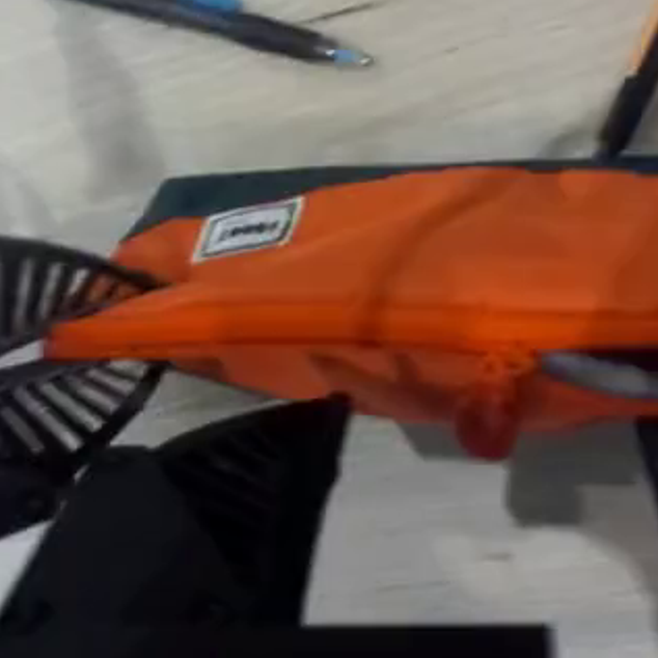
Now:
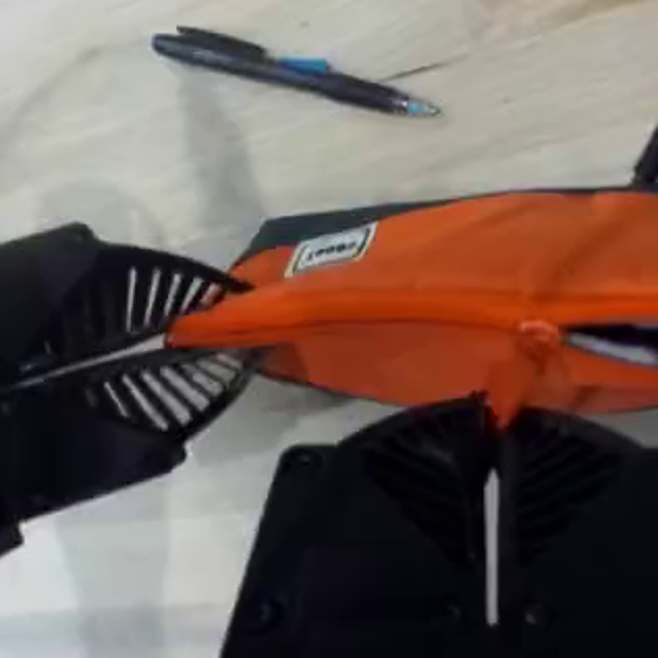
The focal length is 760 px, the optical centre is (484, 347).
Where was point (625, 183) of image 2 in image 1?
[592, 153]
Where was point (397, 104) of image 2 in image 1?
[322, 53]
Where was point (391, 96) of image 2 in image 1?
[314, 42]
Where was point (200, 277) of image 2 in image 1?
[84, 268]
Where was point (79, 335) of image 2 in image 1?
out of view
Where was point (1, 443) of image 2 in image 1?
out of view
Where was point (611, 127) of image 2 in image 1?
[573, 84]
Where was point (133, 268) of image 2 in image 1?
out of view
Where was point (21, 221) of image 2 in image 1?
out of view
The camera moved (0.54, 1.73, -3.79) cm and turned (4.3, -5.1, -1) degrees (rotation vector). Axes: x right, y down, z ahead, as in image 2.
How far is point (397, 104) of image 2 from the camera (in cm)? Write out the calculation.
Same point in image 1: (322, 53)
Lens distortion: small
Without the rotation = (322, 53) rotated by (-4.3, 5.1, 1) degrees = (399, 118)
Parallax in y = 118 − 104 = 14 px
Pixels from centre = 118 − 347 = -229 px
Depth = (focal length × move down − pixels from centre × move ahead) ÷ parallax = (760 × 1.73 − (-229) × (-3.79)) ÷ 14 = (1314.8 − 867.91) ÷ 14 = 446.89 ÷ 14 = 31.9 cm
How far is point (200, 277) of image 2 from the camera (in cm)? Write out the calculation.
Same point in image 1: (84, 268)
Lens distortion: small
Without the rotation = (84, 268) rotated by (-4.3, 5.1, 1) degrees = (169, 321)
Parallax in y = 321 − 277 = 44 px
Pixels from centre = 321 − 347 = -26 px
Depth = (focal length × move down − pixels from centre × move ahead) ÷ parallax = (760 × 1.73 − (-26) × (-3.79)) ÷ 44 = (1314.8 − 98.54) ÷ 44 = 1216.26 ÷ 44 = 27.6 cm
